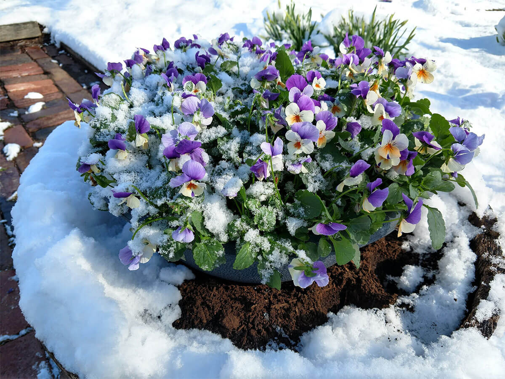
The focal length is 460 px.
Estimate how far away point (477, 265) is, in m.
0.465
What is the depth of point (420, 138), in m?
0.395
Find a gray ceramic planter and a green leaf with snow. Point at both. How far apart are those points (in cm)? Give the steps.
Gray ceramic planter: at (284, 272), depth ≈ 43.4 cm
Green leaf with snow: at (436, 227), depth ≈ 40.0 cm
Difference across the image ≈ 13.8 cm
Depth difference = 43.4 − 40.0 = 3.4 cm
Straight-line distance = √(difference across the image² + depth difference²) = √(13.8² + 3.4²) = 14.2 cm
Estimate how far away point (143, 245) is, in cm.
41.1
